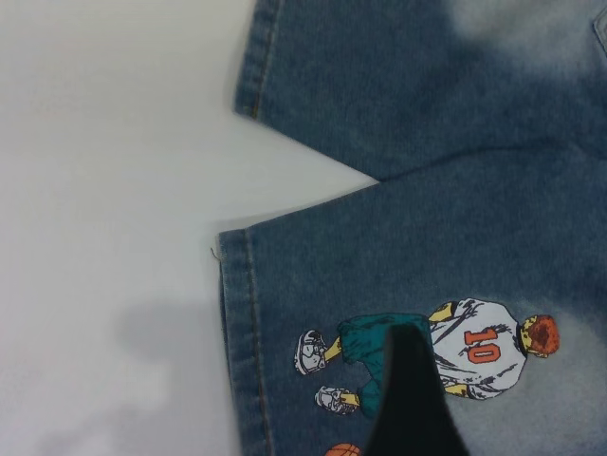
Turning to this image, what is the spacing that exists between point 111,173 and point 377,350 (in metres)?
0.186

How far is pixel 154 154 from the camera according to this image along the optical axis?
349mm

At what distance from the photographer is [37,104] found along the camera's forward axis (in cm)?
34.5

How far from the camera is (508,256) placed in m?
0.364

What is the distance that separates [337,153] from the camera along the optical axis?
363mm

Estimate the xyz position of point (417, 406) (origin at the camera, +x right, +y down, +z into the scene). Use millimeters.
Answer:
(17, 27, 93)

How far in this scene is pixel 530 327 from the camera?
358 mm

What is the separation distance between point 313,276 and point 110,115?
0.509 ft

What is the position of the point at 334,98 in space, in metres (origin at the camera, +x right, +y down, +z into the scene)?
(0.016, -0.085, 0.365)

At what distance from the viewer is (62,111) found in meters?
0.346

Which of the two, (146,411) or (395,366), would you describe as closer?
(395,366)

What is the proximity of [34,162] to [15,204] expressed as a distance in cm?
2.6

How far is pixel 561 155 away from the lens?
373 millimetres

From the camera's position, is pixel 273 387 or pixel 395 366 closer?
pixel 395 366

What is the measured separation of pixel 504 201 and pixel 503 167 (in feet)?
0.072

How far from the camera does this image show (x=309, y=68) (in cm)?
36.7

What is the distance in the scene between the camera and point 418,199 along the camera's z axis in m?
0.363

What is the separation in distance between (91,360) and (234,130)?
157 millimetres

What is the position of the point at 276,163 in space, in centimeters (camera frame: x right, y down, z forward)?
(-2.0, -4.3, 35.9)

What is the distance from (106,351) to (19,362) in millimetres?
44

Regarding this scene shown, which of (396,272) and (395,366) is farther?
(396,272)
